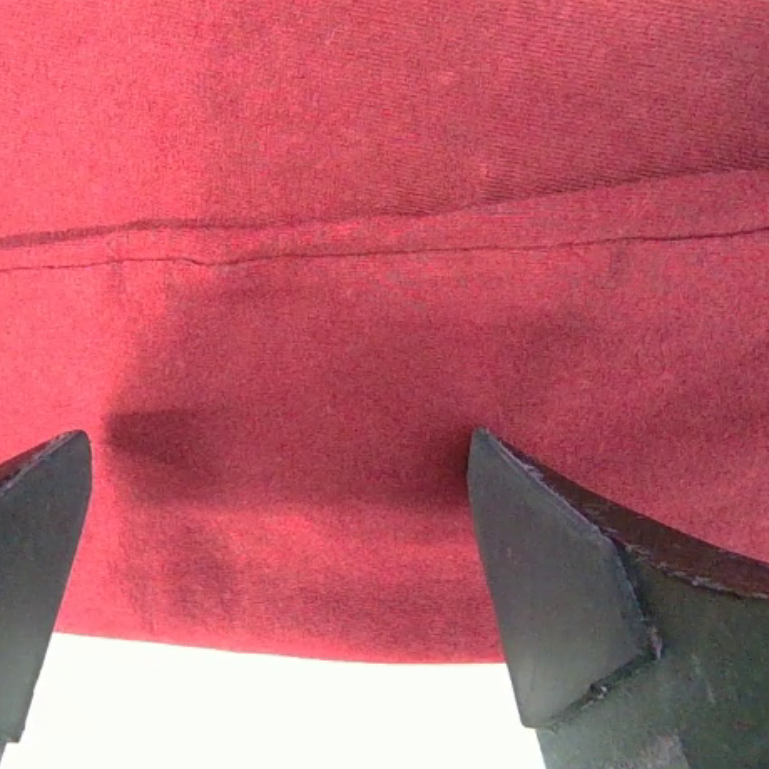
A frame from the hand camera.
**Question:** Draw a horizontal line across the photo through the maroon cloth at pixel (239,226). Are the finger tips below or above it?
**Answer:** below

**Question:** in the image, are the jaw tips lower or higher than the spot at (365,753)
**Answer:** higher

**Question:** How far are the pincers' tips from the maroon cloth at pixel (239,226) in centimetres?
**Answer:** 5.0 centimeters

